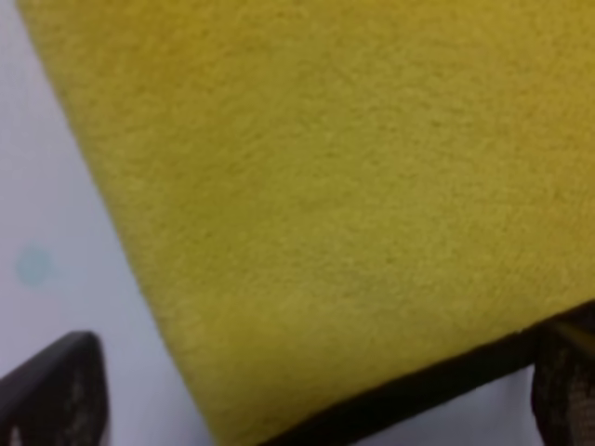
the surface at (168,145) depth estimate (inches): 4
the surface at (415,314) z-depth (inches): 5
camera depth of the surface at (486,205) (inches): 5
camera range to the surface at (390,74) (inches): 4
